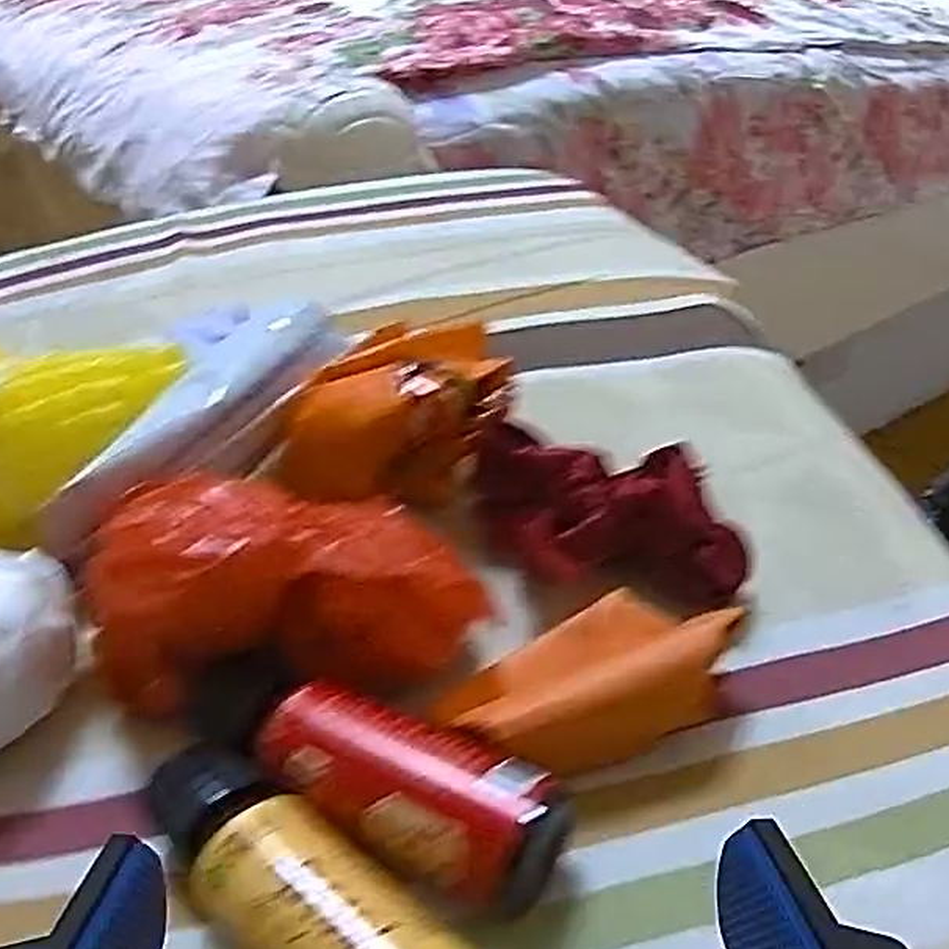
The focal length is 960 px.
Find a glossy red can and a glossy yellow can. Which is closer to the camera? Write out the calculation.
Glossy red can: pixel (409, 791), depth: about 15.0 cm
Glossy yellow can: pixel (342, 946), depth: about 12.9 cm
Comparison: 12.9 < 15.0
Closer: glossy yellow can
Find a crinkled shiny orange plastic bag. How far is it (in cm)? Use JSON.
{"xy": [270, 597], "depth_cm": 16.8}
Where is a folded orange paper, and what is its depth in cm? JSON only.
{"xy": [597, 680], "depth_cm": 16.7}
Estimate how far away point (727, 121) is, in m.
0.73
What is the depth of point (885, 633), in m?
0.20
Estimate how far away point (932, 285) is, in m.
1.12
